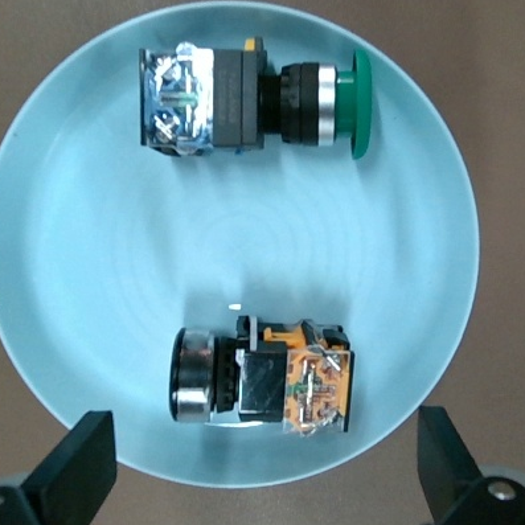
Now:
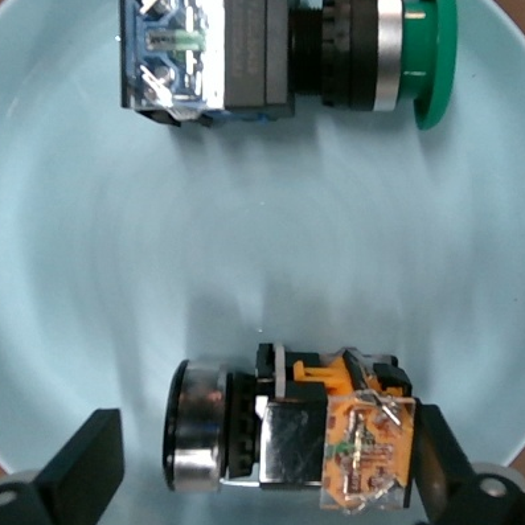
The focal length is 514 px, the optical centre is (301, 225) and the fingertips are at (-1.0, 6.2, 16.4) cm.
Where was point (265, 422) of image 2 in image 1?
[242, 368]
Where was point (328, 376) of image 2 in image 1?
[289, 337]
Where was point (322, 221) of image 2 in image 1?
[284, 225]
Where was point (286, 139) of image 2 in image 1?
[257, 165]
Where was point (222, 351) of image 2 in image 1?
[211, 321]
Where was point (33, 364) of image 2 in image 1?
[66, 330]
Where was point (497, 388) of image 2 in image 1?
[415, 346]
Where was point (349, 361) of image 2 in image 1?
[305, 328]
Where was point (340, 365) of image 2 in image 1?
[298, 331]
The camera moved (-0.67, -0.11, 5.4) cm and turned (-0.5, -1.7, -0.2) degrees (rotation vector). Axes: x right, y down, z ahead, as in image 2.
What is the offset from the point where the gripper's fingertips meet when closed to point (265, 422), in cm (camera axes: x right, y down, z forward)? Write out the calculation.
In image 1: (242, 368)
Lens distortion: small
With the camera's turn undone = (242, 368) rotated by (0.5, 1.7, 0.2) degrees = (257, 363)
Disparity in y = 363 − 422 = -59 px
Pixels from centre = 363 − 225 = 138 px
Depth = (focal length × move down − pixels from centre × move ahead) ÷ disparity = (514 × (-0.11) − 138 × 5.4) ÷ (-59) = (-56.54 − 745.2) ÷ (-59) = -801.74 ÷ (-59) = 13.6 cm
Right of the camera = (x − centre x) × depth ÷ focal length = (265 − 301) × 13.6 ÷ 514 = -1.0 cm
Down from the camera = (y − centre y) × depth ÷ focal length = (422 − 225) × 13.6 ÷ 514 = 5.2 cm
Offset = (right, down, depth) − fingertips = (-1.0, 5.2, 13.6) − (-1.0, 6.2, 16.4) = (0.0, -1.0, -2.8) cm
Is that point where the fingertips would close? maybe
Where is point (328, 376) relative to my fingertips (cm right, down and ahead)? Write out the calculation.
In image 1: (289, 337)
Lens distortion: small
With the camera's turn undone = (289, 337) rotated by (0.5, 1.7, 0.2) degrees = (304, 332)
Disparity in y = 332 − 376 = -44 px
Pixels from centre = 332 − 225 = 107 px
Depth = (focal length × move down − pixels from centre × move ahead) ÷ disparity = (514 × (-0.11) − 107 × 5.4) ÷ (-44) = (-56.54 − 577.8) ÷ (-44) = -634.34 ÷ (-44) = 14.4 cm
Right of the camera = (x − centre x) × depth ÷ focal length = (328 − 301) × 14.4 ÷ 514 = 0.8 cm
Down from the camera = (y − centre y) × depth ÷ focal length = (376 − 225) × 14.4 ÷ 514 = 4.2 cm
Offset = (right, down, depth) − fingertips = (0.8, 4.2, 14.4) − (-1.0, 6.2, 16.4) = (1.8, -2.0, -2.0) cm
Is that point where the fingertips would close? no
